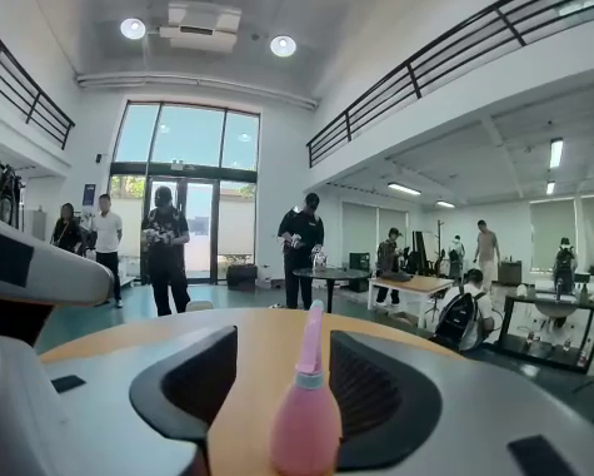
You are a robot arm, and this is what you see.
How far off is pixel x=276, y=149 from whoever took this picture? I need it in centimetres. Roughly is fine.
It's roughly 360 cm from the lens.
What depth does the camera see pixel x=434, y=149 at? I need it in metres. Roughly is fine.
I'd estimate 2.10 m.
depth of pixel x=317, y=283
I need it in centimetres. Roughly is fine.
Estimated at 380 cm.
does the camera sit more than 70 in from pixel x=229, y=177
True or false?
True
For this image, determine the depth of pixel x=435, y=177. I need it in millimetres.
Close to 3012 mm.
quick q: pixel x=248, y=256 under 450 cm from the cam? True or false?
True
